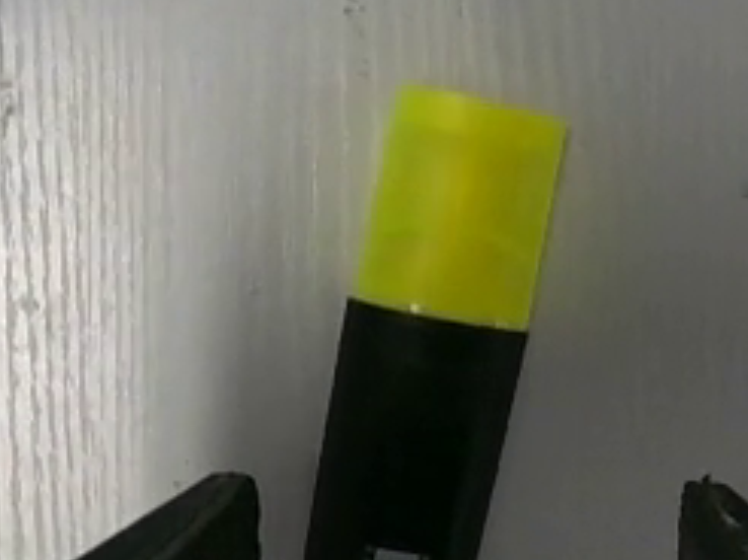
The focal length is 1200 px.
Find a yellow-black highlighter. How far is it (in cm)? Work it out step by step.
Position in the image: (463, 193)
Endpoints: (327, 419), (500, 454)
Size in pixels = √((500 - 327)² + (454 - 419)²) = 177 px
Physical size ≈ 2.6 cm
Distance = focal length · physical size / size in pixels = 1200 · 2.6 / 177 = 17.6 cm
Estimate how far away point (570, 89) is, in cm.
18.9
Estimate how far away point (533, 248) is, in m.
0.178
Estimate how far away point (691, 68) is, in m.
0.192
